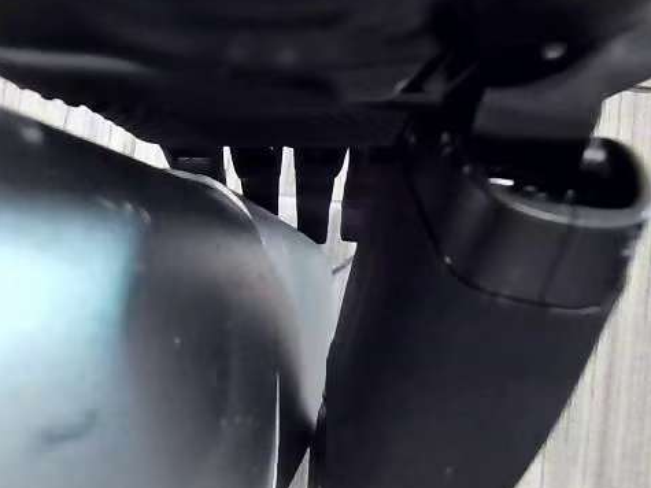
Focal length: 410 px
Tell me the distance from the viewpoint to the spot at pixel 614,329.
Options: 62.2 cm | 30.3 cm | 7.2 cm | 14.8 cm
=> 62.2 cm
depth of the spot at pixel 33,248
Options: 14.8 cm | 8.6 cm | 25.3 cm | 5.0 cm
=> 5.0 cm
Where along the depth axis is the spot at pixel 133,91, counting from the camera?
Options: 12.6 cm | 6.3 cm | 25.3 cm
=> 6.3 cm
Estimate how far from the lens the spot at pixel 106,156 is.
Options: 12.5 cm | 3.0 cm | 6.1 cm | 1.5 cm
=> 6.1 cm
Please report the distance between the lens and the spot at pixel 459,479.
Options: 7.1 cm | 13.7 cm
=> 7.1 cm
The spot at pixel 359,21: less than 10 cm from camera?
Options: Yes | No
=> Yes
